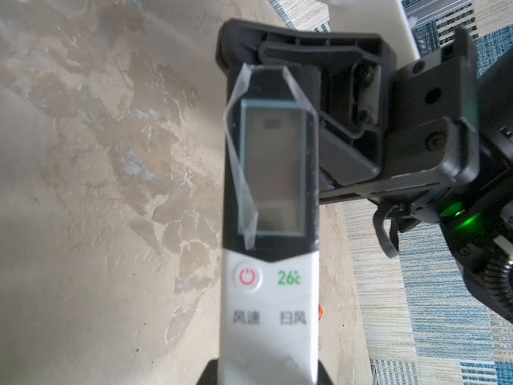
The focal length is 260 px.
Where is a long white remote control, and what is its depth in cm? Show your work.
Position in the image: (267, 328)
Edges: (223, 268), (318, 270)
Size in the image = sqrt((318 - 223)^2 + (270 - 268)^2) = 95 px
True size ≈ 2.6 cm
Depth = focal length * true size / size in the image = 260 * 2.6 / 95 = 7.1 cm
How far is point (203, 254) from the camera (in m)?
0.185
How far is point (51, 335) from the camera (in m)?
0.103
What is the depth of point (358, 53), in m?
0.118
